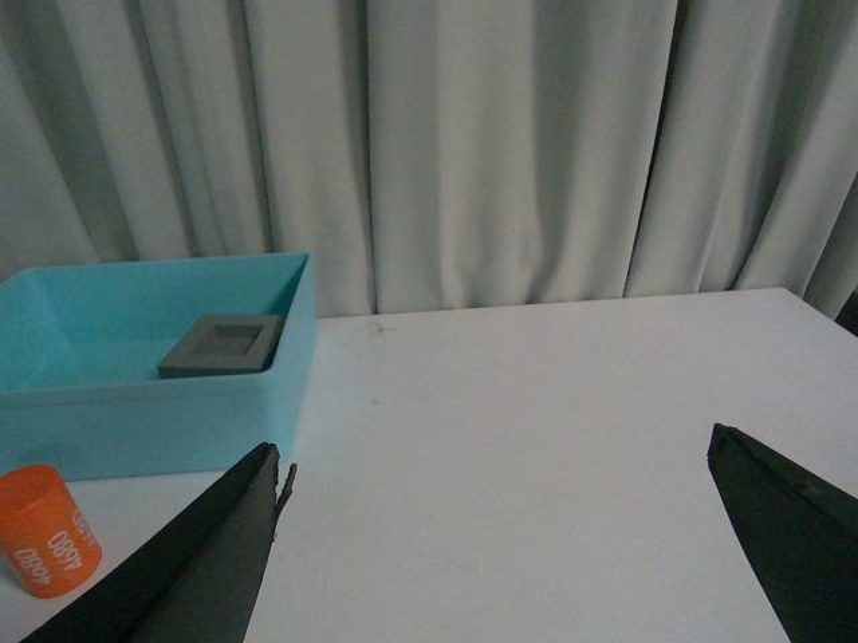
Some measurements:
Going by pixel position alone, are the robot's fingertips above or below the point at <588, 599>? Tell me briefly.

In the image, the robot's fingertips are above the point at <588, 599>.

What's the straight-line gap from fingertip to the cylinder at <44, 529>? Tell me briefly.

About 14.4 inches straight-line.

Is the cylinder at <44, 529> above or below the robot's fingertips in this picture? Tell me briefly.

The cylinder at <44, 529> appears below the robot's fingertips in the picture.

